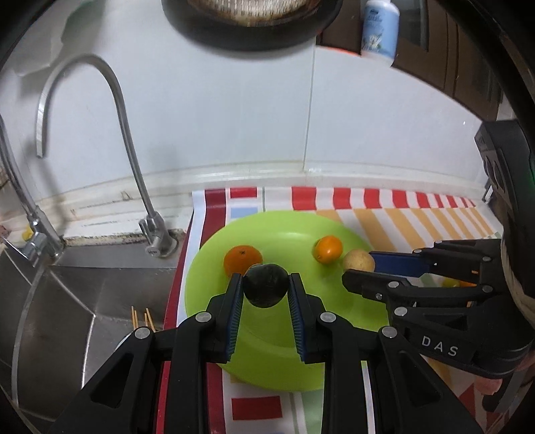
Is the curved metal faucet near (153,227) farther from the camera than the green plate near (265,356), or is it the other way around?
The curved metal faucet
